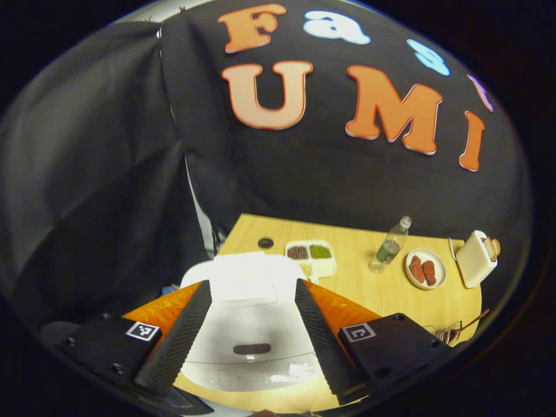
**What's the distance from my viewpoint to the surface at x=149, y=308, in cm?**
8.2 cm

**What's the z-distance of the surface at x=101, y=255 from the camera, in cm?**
32.6 cm

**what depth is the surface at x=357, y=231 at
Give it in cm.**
63.7 cm

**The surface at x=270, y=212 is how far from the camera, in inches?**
27.7 in

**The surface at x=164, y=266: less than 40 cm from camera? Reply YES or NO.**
NO

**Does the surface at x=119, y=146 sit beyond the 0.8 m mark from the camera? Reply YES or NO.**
NO

